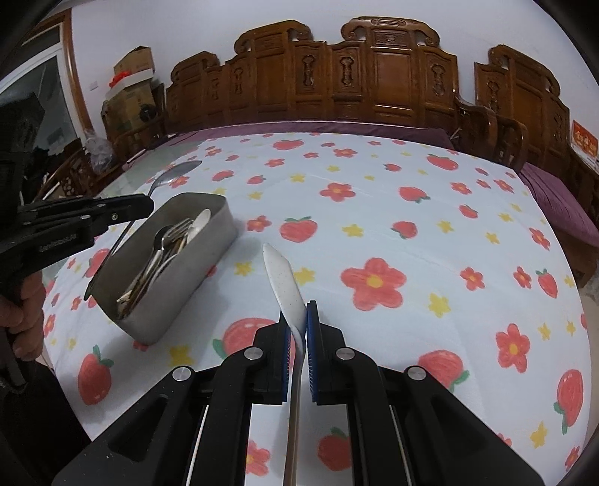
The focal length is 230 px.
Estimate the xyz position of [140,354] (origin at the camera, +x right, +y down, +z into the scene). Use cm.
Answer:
(-17.6, 11.5, 19.5)

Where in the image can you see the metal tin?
(161, 269)

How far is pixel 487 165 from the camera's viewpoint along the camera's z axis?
41.1 cm

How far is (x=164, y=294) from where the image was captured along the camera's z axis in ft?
0.682

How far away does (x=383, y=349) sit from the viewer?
0.181 m

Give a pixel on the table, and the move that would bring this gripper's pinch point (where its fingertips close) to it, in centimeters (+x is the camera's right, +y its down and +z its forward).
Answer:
(393, 232), offset (12.2, -6.2, 15.1)

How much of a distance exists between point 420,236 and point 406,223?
0.099 feet

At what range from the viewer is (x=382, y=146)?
489mm

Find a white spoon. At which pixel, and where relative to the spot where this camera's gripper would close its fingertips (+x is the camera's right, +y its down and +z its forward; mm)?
[283, 280], offset (-9, -21, -8)

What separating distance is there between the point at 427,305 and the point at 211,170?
0.522 meters

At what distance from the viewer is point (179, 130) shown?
1.546 m

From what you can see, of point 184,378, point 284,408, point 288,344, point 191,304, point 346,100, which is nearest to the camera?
point 184,378

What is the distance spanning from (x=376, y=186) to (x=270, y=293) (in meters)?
0.253

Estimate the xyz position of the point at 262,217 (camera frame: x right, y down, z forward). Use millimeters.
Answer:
(-53, -52, 336)

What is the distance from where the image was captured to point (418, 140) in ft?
2.601

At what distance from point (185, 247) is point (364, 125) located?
1058mm

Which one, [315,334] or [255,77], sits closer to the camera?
[315,334]

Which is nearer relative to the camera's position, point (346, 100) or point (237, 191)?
point (237, 191)

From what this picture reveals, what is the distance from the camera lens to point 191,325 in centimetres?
22.0

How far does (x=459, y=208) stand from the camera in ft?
0.984
